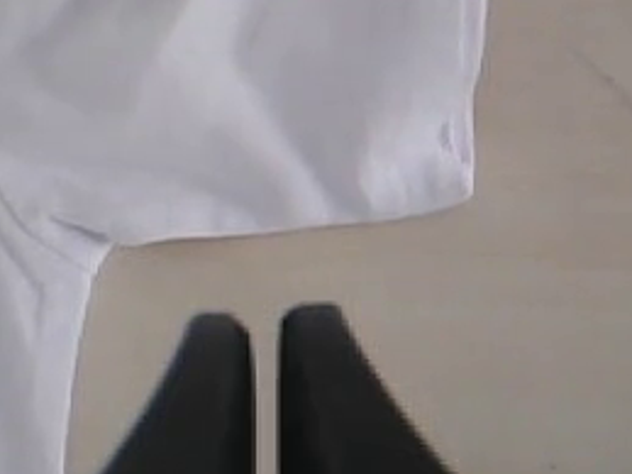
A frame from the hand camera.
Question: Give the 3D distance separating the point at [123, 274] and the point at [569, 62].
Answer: ~0.115 m

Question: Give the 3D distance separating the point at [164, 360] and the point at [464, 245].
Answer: ~0.072 m

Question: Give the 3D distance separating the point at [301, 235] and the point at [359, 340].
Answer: ~0.027 m

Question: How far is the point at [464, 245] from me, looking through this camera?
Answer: ~0.271 m

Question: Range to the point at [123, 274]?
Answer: ~0.285 m

